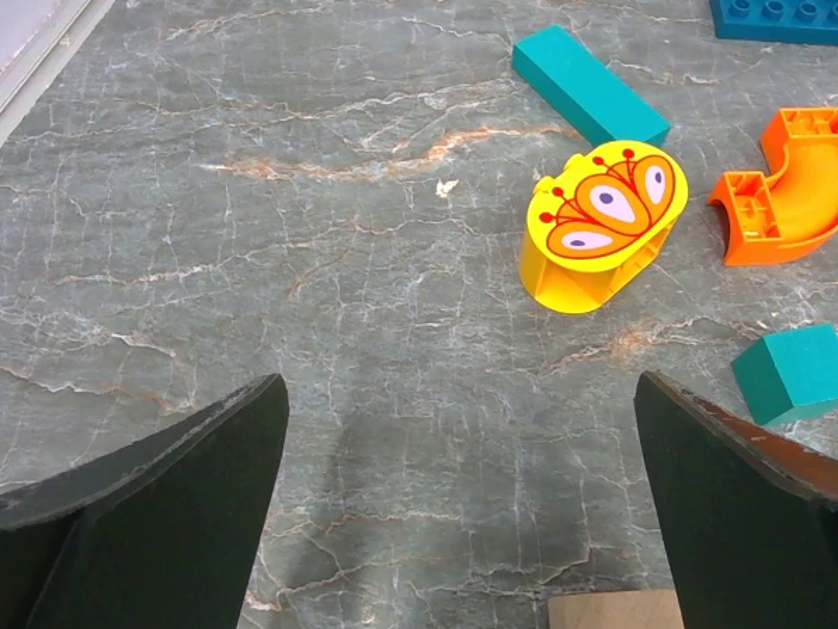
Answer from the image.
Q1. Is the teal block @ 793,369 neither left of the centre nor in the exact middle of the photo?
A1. Yes.

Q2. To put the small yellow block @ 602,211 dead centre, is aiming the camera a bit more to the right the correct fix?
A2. Yes.

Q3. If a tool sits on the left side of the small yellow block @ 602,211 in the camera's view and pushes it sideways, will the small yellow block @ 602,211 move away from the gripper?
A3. Yes.

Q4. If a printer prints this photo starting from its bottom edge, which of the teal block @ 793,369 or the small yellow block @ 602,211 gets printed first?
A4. The teal block.

